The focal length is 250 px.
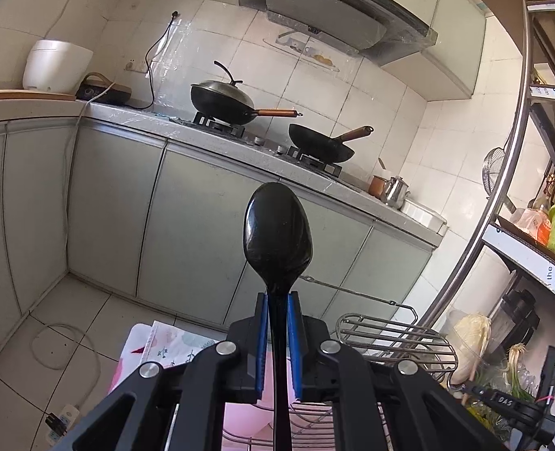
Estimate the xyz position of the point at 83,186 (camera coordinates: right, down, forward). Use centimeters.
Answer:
(-72.1, -15.5, 71.9)

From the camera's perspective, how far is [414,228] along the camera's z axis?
91.5 centimetres

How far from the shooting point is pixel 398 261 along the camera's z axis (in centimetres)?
96.8

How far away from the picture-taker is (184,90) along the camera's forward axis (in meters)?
1.138

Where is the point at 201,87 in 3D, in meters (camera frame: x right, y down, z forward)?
(-0.300, -0.551, 0.855)

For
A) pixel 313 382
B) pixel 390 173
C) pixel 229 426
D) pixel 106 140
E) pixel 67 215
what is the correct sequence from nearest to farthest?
pixel 313 382 → pixel 229 426 → pixel 106 140 → pixel 67 215 → pixel 390 173

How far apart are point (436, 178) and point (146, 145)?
4.262 ft

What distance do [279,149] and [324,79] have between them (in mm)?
668

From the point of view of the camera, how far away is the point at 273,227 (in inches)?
5.11

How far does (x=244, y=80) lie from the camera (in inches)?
45.64

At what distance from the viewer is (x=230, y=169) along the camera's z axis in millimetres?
774

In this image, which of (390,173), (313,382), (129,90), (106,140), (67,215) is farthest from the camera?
(390,173)

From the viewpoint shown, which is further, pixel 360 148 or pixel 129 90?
pixel 360 148

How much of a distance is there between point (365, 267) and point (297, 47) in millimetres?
1183

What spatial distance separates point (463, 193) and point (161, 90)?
159.5cm

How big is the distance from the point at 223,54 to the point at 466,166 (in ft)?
4.400

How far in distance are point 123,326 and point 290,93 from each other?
1366 mm

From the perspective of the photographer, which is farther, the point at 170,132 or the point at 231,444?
the point at 170,132

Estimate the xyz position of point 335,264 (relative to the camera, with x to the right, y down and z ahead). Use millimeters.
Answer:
(222, 151, 939)

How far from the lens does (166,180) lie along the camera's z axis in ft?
2.494

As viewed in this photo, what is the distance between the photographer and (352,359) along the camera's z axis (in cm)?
6.9

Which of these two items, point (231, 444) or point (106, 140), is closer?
point (231, 444)

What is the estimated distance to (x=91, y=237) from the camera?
791 mm
